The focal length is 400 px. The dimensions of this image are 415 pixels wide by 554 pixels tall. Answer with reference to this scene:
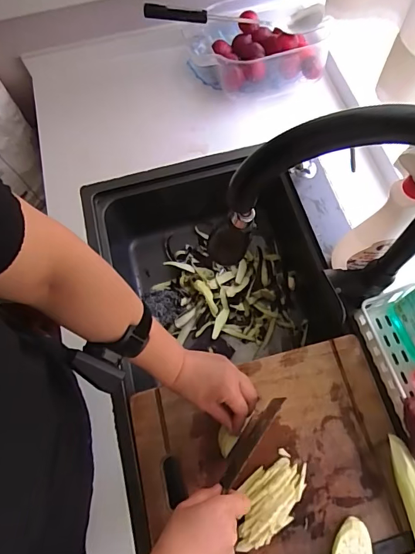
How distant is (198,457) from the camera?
1.940 ft

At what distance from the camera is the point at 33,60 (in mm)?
784

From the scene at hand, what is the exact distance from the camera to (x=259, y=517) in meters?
0.54

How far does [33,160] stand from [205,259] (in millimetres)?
470

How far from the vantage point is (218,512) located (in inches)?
18.14

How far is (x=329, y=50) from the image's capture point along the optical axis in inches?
28.60

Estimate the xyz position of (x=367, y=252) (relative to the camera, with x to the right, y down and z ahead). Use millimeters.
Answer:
(232, -38, 565)

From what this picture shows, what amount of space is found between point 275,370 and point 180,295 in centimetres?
29.7

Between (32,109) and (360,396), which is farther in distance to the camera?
(32,109)

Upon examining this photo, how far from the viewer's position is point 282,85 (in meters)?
0.75

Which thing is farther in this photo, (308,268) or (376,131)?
(308,268)

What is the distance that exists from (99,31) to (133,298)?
0.60 metres

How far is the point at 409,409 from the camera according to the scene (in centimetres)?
54.0

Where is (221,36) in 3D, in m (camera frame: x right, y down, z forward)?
(0.032, -0.507, 0.793)

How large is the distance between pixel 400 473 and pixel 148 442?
34.2 cm

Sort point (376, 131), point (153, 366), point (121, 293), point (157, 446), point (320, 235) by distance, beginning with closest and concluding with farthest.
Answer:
point (376, 131) → point (121, 293) → point (153, 366) → point (157, 446) → point (320, 235)

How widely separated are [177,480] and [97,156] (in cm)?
64.9

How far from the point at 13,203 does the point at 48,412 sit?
26.0cm

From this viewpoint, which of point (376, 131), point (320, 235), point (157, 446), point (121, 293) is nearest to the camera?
point (376, 131)

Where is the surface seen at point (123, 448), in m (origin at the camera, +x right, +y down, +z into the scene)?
(-0.118, 0.241, 0.599)

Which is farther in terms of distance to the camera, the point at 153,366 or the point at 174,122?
the point at 174,122

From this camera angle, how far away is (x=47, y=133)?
854 millimetres

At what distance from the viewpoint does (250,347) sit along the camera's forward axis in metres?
0.83
